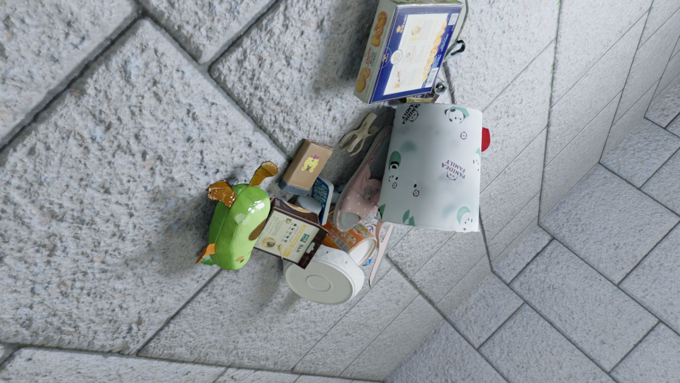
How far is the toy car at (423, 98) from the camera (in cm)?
108.8
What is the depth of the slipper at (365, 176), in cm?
112.3
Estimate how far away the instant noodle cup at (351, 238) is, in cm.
122.4
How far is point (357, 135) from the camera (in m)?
1.021
